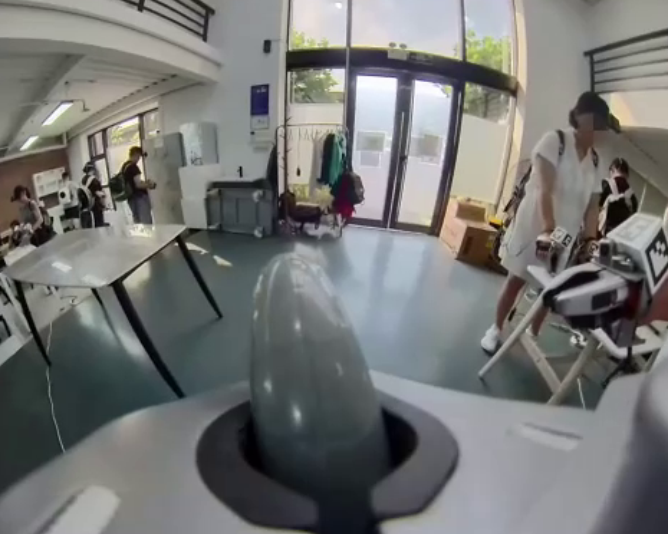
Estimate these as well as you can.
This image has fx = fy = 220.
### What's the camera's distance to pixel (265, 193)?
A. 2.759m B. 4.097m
A

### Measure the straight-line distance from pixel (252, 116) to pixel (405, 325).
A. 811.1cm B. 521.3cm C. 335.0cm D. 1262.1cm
C

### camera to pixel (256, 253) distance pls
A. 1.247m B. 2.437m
B

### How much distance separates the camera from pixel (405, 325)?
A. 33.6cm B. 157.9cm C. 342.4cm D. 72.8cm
B

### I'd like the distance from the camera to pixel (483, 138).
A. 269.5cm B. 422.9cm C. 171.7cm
A

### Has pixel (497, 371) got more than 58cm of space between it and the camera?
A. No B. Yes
B

